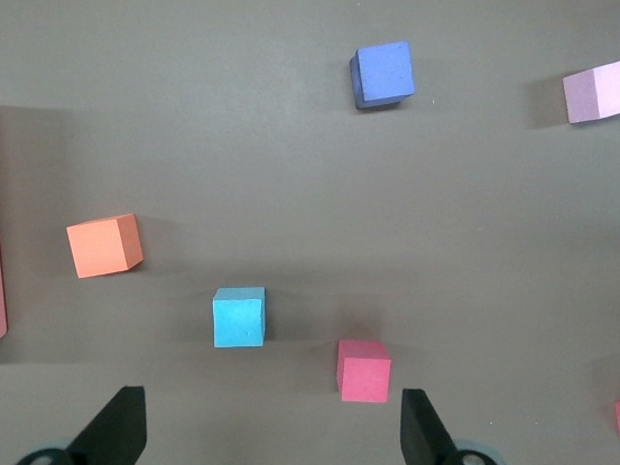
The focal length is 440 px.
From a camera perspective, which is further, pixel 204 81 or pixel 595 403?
pixel 595 403

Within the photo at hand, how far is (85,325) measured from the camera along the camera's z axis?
1.891 ft

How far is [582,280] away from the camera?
0.604 meters

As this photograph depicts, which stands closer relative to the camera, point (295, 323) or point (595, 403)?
point (295, 323)

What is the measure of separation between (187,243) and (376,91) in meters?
0.302

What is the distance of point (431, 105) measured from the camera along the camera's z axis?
558 mm

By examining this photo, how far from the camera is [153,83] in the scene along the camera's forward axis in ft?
1.755

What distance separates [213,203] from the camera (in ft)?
1.842

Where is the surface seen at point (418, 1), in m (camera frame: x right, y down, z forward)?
(0.134, -0.286, 0.538)

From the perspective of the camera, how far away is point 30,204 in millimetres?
549

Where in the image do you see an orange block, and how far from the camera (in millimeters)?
(104, 247), 502 millimeters

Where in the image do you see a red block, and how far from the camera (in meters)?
[366,370], 0.543 meters

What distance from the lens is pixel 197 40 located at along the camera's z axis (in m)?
0.531

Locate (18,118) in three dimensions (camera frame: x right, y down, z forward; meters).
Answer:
(-0.364, -0.143, 0.532)

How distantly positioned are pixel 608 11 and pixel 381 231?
15.59 inches

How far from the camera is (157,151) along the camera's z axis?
548 mm

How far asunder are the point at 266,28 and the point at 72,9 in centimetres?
23.5

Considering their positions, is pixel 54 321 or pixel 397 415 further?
pixel 397 415

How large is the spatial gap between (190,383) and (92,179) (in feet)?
0.993
